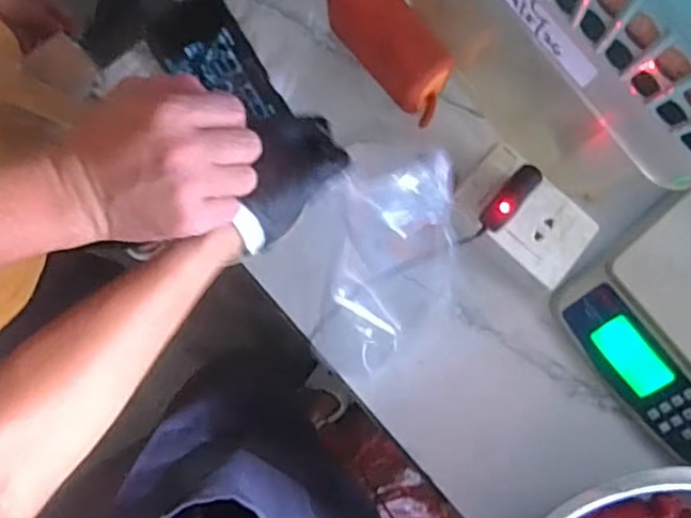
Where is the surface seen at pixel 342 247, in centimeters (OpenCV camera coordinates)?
(-0.1, -0.9, 52.1)

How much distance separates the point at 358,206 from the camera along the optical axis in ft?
1.60

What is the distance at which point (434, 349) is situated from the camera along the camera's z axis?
59.7 cm

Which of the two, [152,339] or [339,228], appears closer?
[152,339]

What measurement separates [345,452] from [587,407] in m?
0.64

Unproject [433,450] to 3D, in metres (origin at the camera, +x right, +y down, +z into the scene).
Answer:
(0.084, 0.182, 0.603)

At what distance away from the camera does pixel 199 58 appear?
1.984 ft

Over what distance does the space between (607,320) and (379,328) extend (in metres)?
0.21

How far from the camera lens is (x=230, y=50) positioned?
0.60m

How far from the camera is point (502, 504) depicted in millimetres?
600

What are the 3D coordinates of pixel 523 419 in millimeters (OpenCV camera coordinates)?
(172, 155, 601)

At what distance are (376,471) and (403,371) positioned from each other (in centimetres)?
55.6

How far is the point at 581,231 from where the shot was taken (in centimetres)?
54.7

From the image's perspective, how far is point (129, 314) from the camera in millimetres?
389

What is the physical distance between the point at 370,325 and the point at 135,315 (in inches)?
9.14

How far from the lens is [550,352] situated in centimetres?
59.1

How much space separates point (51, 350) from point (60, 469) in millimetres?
62

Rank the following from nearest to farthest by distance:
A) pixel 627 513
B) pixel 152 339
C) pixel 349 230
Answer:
pixel 152 339, pixel 349 230, pixel 627 513

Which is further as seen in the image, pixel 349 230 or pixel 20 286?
pixel 20 286

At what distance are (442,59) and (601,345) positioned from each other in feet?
0.96

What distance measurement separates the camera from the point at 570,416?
1.941 feet

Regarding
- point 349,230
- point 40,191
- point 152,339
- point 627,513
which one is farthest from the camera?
point 627,513

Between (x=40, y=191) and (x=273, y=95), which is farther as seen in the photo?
(x=273, y=95)
